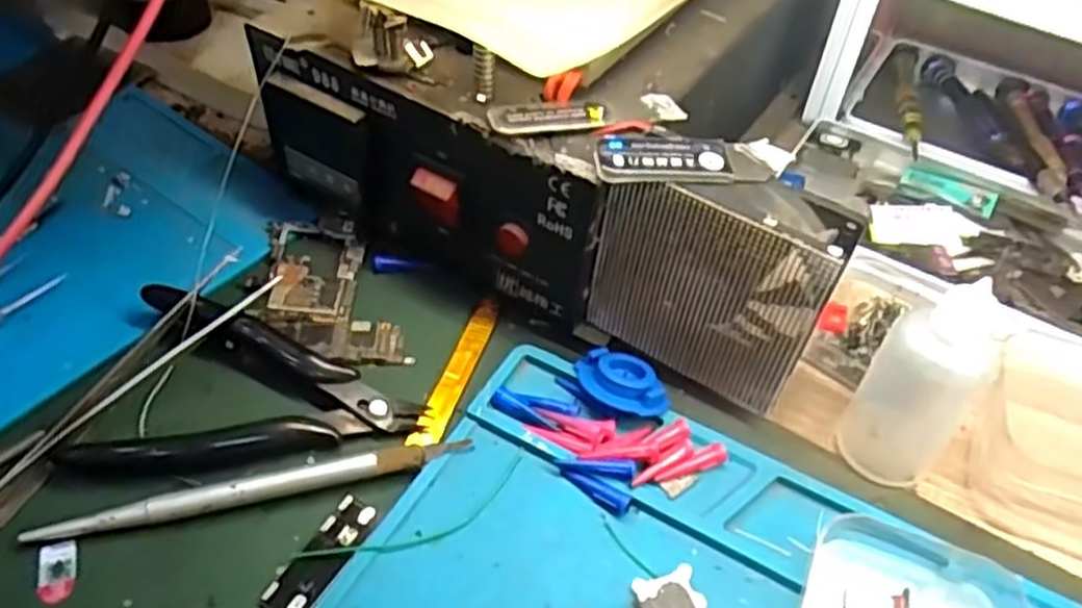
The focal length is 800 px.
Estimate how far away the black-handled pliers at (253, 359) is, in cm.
28.4
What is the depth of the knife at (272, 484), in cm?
26.9
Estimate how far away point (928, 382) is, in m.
0.26
